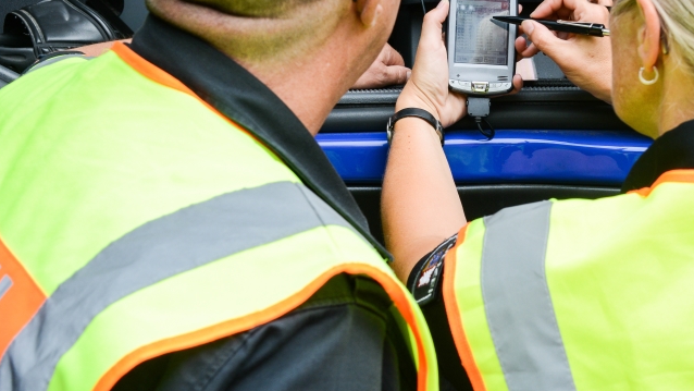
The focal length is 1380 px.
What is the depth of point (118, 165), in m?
0.915
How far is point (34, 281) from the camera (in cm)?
88.0
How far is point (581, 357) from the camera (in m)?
1.007
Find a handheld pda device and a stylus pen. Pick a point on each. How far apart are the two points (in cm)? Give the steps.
Handheld pda device: at (482, 38), depth ≈ 145.4 cm
Stylus pen: at (558, 25), depth ≈ 141.3 cm
Offset in the image plane ≈ 8.0 cm
Depth offset = 145.4 - 141.3 = 4.1 cm
Distance = √(offset in the image plane² + depth offset²) = √(8.0² + 4.1²) = 9.0 cm
